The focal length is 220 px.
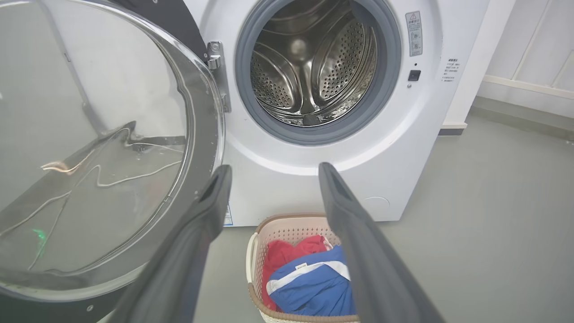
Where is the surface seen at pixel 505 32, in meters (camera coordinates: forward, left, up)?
(1.306, -1.410, 0.789)

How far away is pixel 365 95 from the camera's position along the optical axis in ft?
1.665

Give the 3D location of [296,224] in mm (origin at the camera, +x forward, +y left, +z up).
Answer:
(577, -30, -184)

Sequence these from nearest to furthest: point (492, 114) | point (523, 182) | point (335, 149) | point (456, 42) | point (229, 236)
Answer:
point (456, 42)
point (335, 149)
point (229, 236)
point (523, 182)
point (492, 114)

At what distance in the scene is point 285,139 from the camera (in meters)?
0.531

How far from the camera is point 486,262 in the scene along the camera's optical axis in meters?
0.597

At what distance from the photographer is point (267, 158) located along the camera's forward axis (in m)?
0.557

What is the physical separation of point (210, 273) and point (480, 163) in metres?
1.215

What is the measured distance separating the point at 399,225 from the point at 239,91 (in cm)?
65.1

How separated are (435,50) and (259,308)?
59.1 cm

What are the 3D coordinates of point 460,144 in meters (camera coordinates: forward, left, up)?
(1.134, -0.933, 0.059)

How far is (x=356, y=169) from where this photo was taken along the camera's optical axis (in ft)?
1.860

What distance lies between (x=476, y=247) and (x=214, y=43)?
89.8 cm

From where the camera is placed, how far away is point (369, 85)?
19.25 inches

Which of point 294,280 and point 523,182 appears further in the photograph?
point 523,182

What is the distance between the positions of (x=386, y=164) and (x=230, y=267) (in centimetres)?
50.1

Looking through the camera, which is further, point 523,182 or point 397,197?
point 523,182

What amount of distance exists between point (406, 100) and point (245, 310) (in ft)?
2.005

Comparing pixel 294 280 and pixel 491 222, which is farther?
pixel 491 222

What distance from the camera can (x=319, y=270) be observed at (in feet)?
1.524

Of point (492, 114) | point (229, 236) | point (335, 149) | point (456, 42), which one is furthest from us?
point (492, 114)

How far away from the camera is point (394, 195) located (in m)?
0.629

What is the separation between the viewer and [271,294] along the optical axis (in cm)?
46.1
